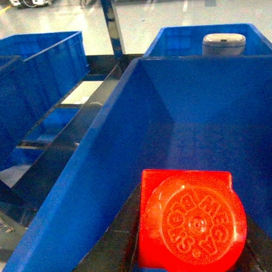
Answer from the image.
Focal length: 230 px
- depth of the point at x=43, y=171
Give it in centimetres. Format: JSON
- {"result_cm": 47.8}
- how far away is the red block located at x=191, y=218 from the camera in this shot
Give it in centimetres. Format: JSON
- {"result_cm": 6.3}
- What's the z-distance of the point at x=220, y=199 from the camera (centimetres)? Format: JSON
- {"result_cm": 6.4}
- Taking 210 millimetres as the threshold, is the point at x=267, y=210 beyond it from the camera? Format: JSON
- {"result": true}
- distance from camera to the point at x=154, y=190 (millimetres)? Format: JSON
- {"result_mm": 80}
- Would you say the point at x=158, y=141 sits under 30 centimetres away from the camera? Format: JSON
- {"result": false}
